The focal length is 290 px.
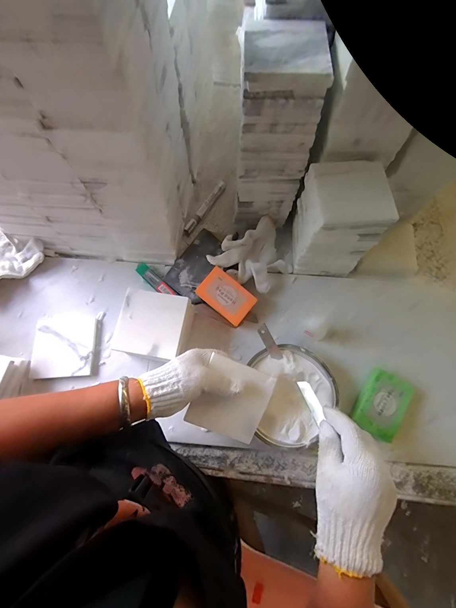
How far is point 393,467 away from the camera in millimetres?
445

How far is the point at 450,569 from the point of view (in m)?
1.126

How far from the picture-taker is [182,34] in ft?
1.421

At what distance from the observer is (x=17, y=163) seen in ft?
1.191

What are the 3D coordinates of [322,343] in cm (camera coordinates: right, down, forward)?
(16.8, 7.1, 50.7)

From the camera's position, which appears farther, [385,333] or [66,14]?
[385,333]

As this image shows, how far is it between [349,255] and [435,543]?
1.467m

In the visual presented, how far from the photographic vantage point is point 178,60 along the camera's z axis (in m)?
0.423

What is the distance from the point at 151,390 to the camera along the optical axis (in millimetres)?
337

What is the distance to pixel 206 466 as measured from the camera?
452mm

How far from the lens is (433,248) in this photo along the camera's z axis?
57.4 cm

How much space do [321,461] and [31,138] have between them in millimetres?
486

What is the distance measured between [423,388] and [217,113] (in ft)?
2.434

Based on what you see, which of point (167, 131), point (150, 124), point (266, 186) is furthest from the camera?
point (266, 186)

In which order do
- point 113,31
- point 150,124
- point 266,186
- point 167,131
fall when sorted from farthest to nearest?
point 266,186, point 167,131, point 150,124, point 113,31

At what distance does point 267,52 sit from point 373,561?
1.772 feet

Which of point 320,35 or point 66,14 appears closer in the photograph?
point 66,14

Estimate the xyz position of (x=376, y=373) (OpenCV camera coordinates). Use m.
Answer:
(0.238, 0.111, 0.459)

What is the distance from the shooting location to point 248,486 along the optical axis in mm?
1023

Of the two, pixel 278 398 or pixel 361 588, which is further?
pixel 278 398

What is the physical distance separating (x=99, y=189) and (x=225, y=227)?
0.902 feet

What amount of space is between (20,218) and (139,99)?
1.058ft

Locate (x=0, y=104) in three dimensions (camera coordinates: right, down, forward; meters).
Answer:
(-0.232, -0.204, 0.292)
